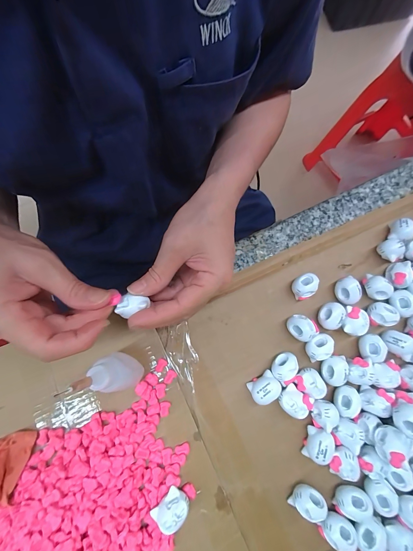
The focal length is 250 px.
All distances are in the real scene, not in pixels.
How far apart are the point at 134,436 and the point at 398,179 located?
38.9cm

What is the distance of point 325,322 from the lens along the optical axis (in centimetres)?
23.4

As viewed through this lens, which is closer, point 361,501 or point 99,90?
point 99,90

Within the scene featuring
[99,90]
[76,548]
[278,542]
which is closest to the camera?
[99,90]

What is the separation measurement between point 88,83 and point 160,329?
19.4 cm

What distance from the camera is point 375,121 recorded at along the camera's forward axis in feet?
3.49

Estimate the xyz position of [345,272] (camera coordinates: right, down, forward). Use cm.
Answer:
(14.4, -0.3, 26.0)

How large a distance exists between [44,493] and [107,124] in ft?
0.91

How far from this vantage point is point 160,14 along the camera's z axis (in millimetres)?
149

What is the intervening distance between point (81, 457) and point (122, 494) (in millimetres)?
43

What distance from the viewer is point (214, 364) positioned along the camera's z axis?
0.24 metres

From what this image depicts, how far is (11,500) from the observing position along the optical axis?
0.636 ft

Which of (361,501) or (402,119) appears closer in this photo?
(361,501)

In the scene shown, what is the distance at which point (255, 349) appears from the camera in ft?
0.78

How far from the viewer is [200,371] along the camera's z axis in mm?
234

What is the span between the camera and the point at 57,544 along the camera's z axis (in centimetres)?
18.1

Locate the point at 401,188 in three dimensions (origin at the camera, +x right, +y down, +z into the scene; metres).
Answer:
(0.229, -0.102, 0.294)

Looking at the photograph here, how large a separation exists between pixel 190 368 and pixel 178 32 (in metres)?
0.25

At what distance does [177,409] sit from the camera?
0.724 feet

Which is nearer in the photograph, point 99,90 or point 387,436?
point 99,90

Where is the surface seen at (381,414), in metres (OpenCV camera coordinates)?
(0.147, 0.117, 0.211)

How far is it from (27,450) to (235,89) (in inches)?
13.65

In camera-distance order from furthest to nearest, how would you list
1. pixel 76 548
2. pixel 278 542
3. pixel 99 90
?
pixel 278 542 > pixel 76 548 > pixel 99 90
